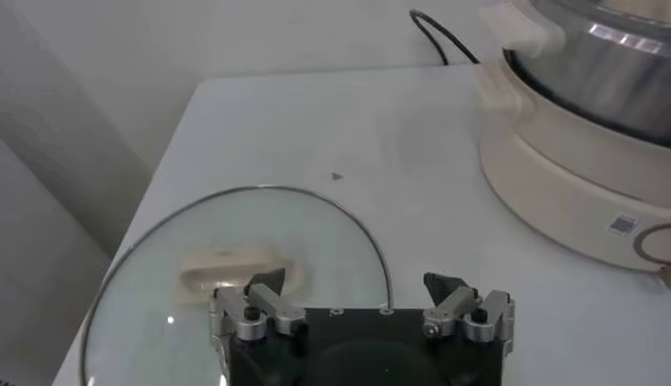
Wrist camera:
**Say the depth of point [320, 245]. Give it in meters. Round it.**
0.37 m.

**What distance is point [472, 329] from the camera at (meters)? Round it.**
0.15 m.

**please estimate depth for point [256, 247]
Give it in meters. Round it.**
0.29 m.

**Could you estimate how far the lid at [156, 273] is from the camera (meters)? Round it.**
0.35 m.

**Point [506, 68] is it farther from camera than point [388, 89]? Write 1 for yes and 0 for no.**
0

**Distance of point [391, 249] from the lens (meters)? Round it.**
0.37 m.

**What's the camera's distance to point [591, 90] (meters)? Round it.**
0.27 m.

